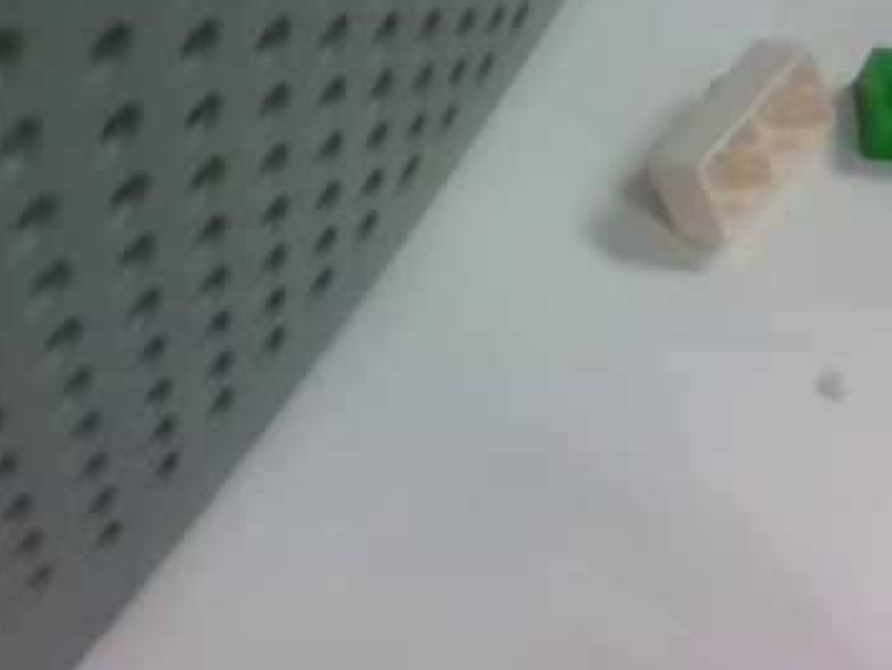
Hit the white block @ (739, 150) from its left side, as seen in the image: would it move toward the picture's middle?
no
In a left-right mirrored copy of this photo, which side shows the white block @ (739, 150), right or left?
left
